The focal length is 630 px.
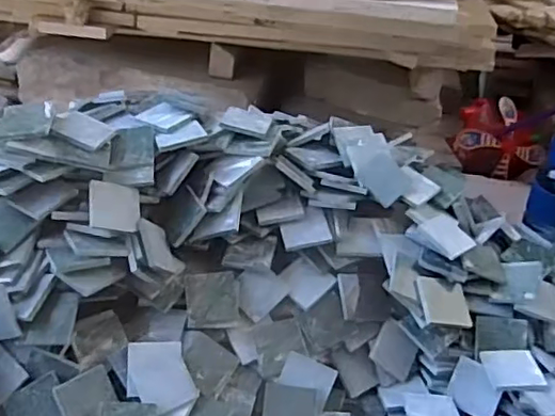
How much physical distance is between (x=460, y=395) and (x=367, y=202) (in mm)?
220

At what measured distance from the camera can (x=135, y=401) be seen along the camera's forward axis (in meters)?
0.58

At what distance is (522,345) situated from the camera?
0.65 meters

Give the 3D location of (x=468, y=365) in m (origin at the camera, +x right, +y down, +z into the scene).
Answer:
(0.191, 0.158, 0.640)

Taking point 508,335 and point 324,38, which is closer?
point 508,335

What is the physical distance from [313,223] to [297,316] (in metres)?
0.10

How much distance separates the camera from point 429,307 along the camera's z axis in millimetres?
629

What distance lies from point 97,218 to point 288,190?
0.691 feet

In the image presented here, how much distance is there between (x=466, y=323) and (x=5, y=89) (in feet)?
3.50

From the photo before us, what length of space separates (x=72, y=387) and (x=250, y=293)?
0.19 m

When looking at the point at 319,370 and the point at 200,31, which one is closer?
the point at 319,370

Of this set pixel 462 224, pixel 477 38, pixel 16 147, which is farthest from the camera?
pixel 477 38

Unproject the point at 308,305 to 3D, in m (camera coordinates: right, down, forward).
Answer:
(0.032, 0.101, 0.655)

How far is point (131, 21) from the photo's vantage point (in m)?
1.18

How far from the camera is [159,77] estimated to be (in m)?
1.25

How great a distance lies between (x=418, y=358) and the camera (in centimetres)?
67.2

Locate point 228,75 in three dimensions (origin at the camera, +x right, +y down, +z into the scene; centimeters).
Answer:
(-9.7, -26.5, 126.1)

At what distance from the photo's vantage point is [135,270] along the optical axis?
60.6cm

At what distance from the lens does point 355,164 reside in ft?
2.30

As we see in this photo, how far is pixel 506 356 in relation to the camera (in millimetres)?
634

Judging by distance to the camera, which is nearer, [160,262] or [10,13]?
[160,262]

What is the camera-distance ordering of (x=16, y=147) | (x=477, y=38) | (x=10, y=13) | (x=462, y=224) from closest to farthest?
(x=16, y=147)
(x=462, y=224)
(x=477, y=38)
(x=10, y=13)

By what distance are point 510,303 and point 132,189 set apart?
1.312 feet
